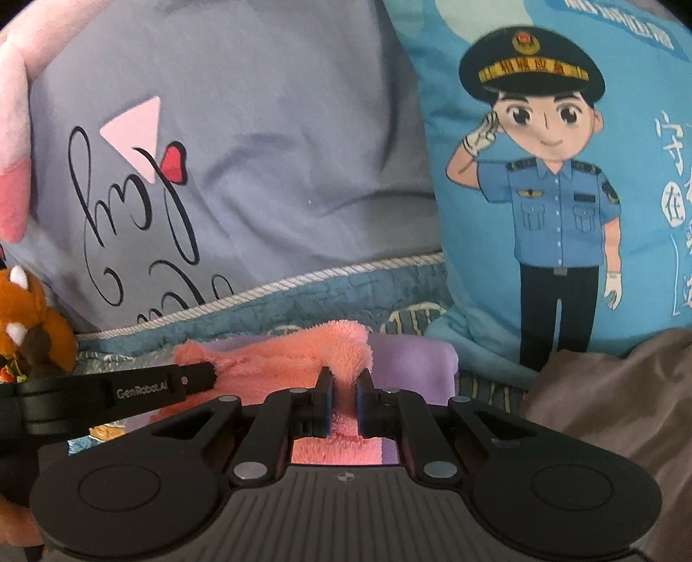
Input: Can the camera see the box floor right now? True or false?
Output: False
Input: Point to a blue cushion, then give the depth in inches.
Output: (562,195), 6.2 inches
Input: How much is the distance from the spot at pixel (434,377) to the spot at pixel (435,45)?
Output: 8.8 inches
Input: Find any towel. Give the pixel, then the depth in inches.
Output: (277,359), 6.6 inches
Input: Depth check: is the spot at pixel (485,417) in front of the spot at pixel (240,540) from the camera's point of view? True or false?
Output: False
